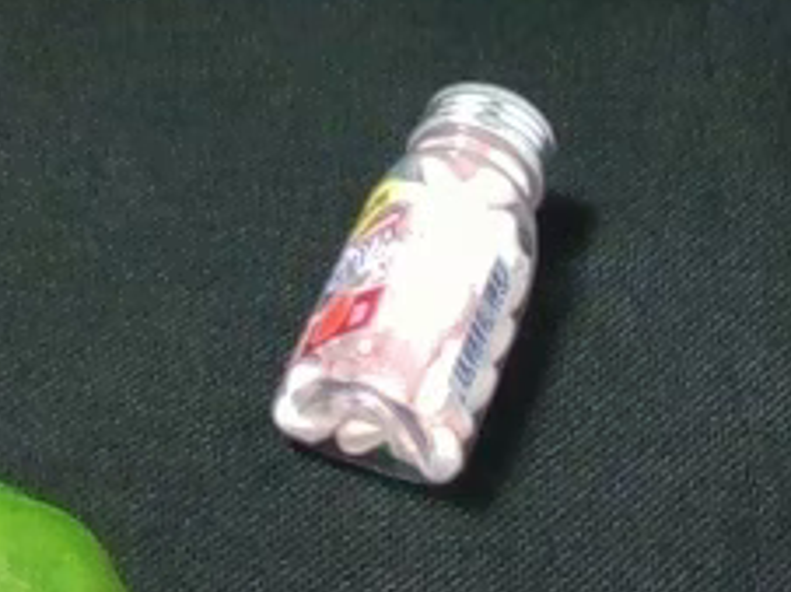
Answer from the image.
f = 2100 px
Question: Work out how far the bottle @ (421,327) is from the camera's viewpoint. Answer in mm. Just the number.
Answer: 411

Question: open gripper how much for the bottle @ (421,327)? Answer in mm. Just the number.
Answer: 39

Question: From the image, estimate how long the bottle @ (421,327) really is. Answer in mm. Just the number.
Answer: 87

